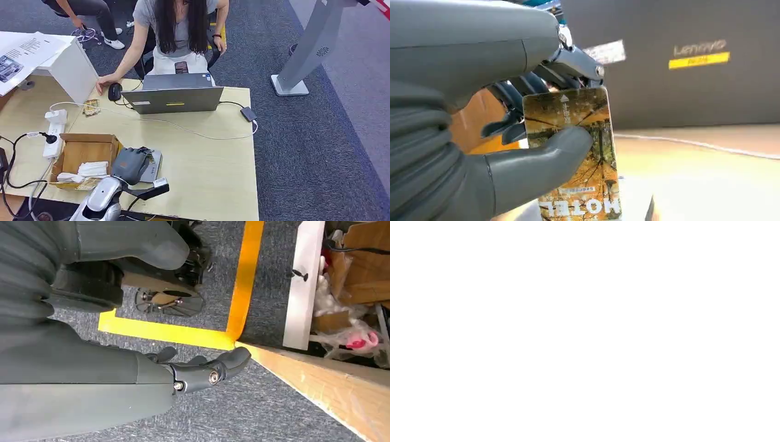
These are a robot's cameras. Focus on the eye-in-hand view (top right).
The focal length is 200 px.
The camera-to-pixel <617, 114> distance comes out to 0.375m.
